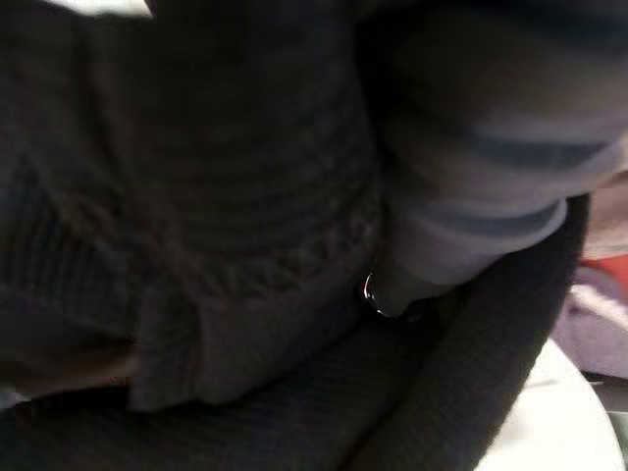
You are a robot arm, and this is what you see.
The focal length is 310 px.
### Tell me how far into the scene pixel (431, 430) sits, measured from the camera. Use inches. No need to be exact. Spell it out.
three inches

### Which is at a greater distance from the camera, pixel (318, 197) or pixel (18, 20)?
pixel (318, 197)

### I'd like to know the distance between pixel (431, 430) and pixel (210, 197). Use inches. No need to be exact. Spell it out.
three inches

